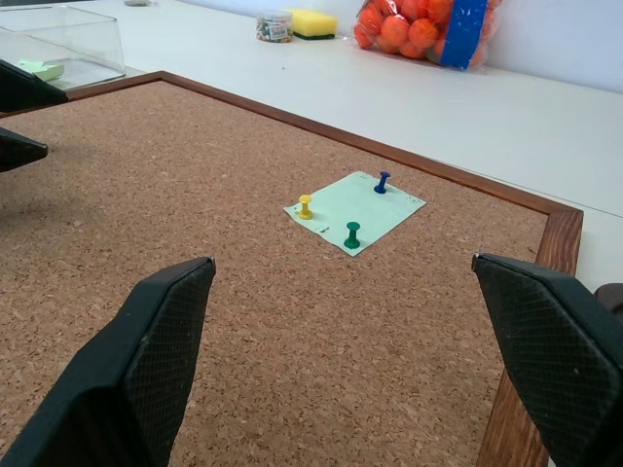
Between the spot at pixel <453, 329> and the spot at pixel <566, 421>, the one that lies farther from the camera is the spot at pixel <453, 329>.
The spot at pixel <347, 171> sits 25.6 cm from the camera.
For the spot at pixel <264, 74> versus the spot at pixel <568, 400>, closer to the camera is the spot at pixel <568, 400>.
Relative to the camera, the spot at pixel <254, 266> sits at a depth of 17.5 cm.
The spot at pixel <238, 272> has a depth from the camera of 17.0 cm.
